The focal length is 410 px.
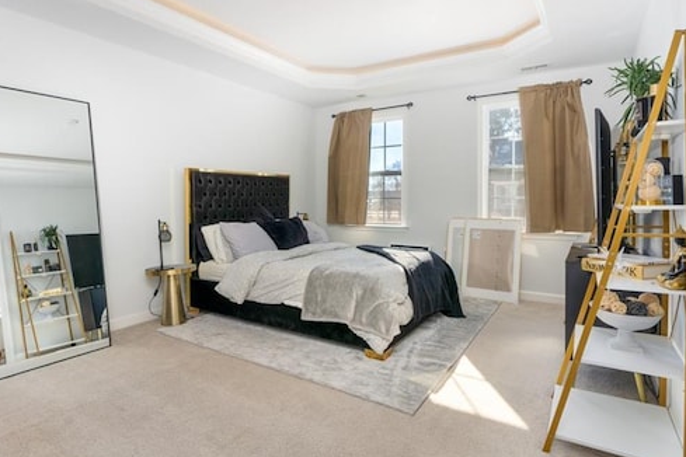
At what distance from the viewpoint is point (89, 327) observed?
3025 mm

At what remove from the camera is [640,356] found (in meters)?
1.96

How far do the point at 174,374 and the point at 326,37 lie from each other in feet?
10.4

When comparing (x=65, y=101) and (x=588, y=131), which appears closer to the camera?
(x=65, y=101)

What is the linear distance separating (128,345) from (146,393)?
3.07ft

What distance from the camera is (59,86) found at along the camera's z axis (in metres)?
3.00

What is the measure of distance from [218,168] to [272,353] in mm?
2304

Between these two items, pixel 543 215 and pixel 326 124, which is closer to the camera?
pixel 543 215

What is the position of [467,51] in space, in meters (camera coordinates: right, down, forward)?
(1.26, -1.82, 4.16)

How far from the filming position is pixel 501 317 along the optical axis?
13.2ft

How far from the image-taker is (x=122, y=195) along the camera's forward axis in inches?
137

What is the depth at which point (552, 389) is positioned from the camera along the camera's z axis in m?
2.55

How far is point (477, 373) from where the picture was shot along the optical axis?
277 cm

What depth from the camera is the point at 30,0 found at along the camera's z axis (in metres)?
2.55

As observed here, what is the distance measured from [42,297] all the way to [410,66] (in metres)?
4.11

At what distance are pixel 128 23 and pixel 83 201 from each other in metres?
1.45

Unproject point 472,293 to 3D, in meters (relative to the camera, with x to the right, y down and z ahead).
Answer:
(1.46, 0.74, 4.84)

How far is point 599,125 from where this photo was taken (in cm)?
259

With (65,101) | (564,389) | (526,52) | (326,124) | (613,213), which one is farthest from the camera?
(326,124)

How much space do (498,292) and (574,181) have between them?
1.40 m

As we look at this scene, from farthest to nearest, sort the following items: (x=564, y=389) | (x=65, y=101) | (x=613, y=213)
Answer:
(x=65, y=101), (x=613, y=213), (x=564, y=389)

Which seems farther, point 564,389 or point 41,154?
point 41,154

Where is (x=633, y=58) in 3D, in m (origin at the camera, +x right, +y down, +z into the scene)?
(2.66, -1.58, 3.89)
